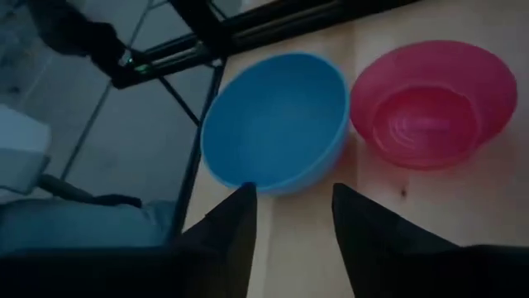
sideways move needed to align with the red bowl at pixel (x=430, y=103), in millimetres? -> Right by 149 mm.
Estimate how much forward motion is left before the fingertips draw level with the blue bowl at pixel (x=277, y=120). I need it in millimetres. -> 215 mm.
how far do I still have to push forward to be even with the red bowl at pixel (x=430, y=103)
I need it in millimetres. -> 166 mm.
